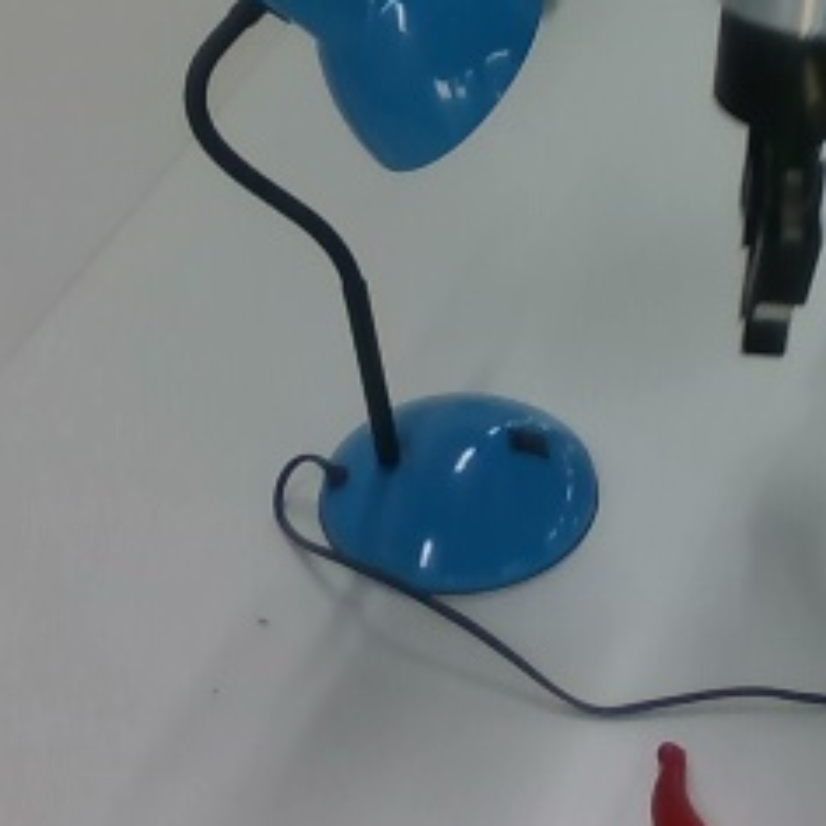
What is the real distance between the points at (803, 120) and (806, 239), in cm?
5.2
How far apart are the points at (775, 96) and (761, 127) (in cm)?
1.8
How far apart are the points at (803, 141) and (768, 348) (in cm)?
11.9
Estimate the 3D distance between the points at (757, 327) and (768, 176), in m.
0.09
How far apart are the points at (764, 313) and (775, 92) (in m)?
0.12
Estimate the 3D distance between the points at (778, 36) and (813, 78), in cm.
2.4
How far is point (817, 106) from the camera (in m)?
0.93
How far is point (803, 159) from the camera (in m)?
0.94
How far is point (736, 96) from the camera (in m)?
0.94
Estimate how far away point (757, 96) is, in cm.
93.3
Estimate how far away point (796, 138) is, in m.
0.94
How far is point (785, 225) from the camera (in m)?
0.94
